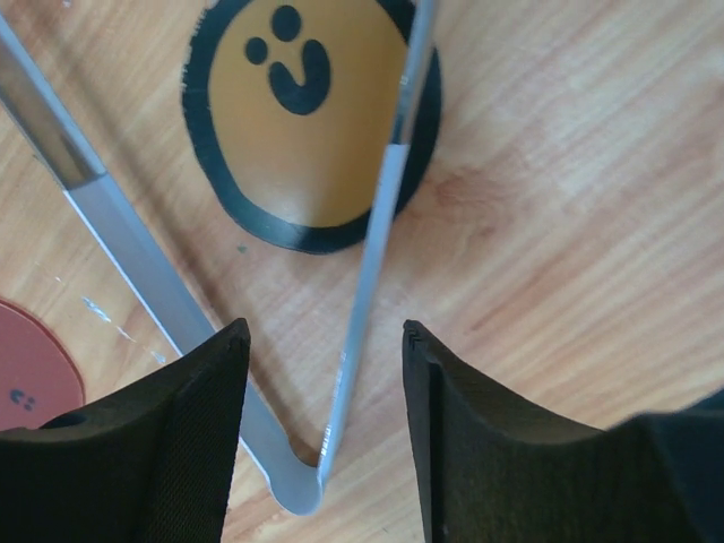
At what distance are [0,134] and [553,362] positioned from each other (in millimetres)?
215

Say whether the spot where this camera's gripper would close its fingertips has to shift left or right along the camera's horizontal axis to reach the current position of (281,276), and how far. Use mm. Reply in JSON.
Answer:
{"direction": "left", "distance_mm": 19}

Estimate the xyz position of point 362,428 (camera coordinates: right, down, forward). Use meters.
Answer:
(0.000, 0.064, 0.198)

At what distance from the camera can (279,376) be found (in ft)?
0.636

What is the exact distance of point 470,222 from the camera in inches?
6.30

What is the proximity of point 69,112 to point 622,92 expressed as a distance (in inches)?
6.96

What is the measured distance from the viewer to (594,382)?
0.177 metres

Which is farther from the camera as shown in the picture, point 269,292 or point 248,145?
point 269,292

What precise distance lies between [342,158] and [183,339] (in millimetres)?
84

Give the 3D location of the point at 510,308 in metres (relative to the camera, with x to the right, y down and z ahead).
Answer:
(0.051, 0.013, 0.170)

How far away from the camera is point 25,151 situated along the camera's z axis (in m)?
0.171

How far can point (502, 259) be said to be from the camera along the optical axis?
0.163 metres

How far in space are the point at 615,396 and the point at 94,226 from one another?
0.188m

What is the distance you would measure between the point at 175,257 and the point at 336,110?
8.1cm

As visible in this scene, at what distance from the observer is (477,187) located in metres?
0.155

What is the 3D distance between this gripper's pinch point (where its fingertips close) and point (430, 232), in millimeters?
48

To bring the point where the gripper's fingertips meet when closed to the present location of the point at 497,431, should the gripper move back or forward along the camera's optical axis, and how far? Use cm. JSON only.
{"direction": "back", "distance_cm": 8.2}

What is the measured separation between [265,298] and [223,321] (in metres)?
0.021

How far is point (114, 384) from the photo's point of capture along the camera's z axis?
20.8cm

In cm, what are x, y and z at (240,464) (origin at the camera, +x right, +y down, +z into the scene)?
(-5.4, 8.6, 21.5)

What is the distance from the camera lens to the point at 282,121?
154 millimetres

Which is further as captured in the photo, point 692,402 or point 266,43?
point 692,402

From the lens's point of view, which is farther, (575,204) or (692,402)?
(692,402)

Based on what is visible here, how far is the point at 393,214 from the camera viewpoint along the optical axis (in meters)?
0.161

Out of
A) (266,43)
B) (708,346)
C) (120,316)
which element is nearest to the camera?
(266,43)

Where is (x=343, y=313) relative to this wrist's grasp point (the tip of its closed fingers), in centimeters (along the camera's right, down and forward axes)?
(0.3, -0.3, 3.0)

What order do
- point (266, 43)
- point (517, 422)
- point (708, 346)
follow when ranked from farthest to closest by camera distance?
point (708, 346)
point (266, 43)
point (517, 422)
